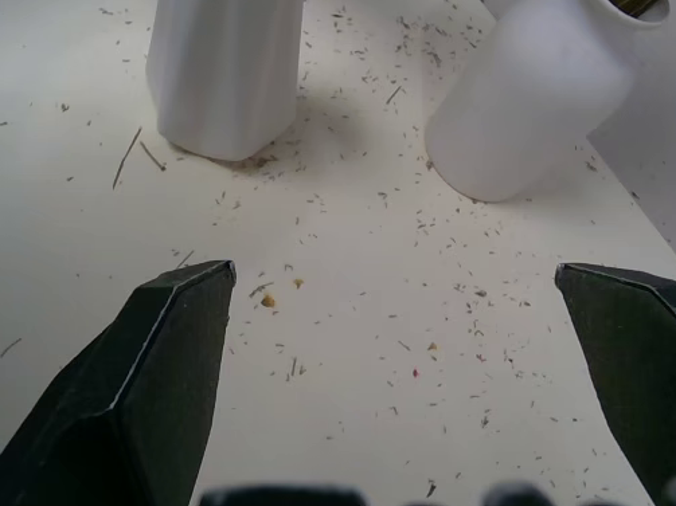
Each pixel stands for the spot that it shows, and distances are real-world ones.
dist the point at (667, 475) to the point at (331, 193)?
roughly 25.1 cm
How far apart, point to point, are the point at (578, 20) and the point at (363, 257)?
That's roughly 16.0 cm.
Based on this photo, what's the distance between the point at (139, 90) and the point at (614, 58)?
Roughly 24.8 cm.
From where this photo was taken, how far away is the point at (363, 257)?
The depth is 30.2 cm.
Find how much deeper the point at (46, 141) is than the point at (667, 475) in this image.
19.3 cm farther.
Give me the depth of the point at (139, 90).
The camera is 29.6 cm from the point at (139, 90).
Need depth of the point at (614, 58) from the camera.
It's roughly 23.7 cm from the lens.
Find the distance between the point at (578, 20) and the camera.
23.3 cm.
